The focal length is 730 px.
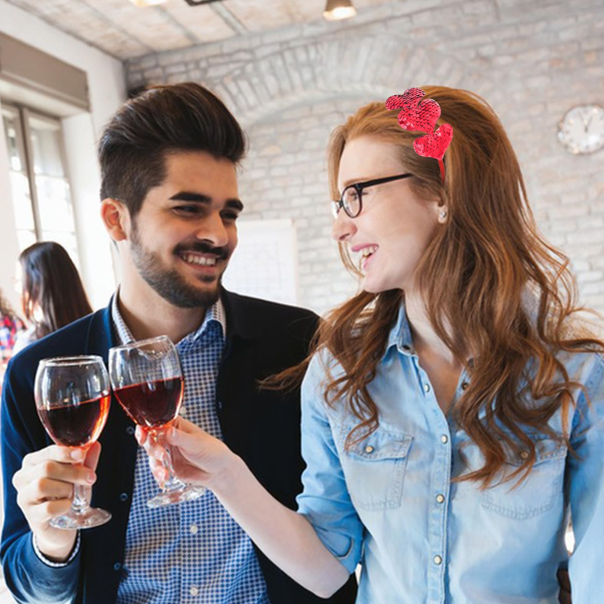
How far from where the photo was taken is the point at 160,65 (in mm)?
6320

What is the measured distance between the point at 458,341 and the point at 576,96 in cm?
461

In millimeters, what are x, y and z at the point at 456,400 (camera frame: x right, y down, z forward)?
(269, 172, 1271)

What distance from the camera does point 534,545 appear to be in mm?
1155

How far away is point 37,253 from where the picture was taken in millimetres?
3598

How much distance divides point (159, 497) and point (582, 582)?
2.19ft

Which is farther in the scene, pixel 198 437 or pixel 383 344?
pixel 383 344

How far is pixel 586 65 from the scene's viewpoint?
17.2 ft

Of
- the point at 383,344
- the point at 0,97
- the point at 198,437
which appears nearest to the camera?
the point at 198,437

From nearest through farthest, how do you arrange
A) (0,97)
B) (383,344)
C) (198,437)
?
(198,437), (383,344), (0,97)

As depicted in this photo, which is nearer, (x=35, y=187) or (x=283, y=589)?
(x=283, y=589)

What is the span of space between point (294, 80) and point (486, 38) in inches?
60.8

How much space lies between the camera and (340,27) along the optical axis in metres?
5.81

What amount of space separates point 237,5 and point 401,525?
4974 mm

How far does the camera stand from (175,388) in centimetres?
114

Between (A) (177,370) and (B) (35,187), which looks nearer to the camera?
(A) (177,370)

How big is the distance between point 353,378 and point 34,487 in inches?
22.6

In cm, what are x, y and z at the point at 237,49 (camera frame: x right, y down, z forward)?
(-54, -212, 611)

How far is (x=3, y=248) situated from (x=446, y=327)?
13.0 feet

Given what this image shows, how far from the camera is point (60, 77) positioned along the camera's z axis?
545 cm

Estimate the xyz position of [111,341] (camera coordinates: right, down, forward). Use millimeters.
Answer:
(-411, 85, 1573)

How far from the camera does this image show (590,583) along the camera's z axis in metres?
1.12

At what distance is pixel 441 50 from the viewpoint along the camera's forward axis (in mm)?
5560
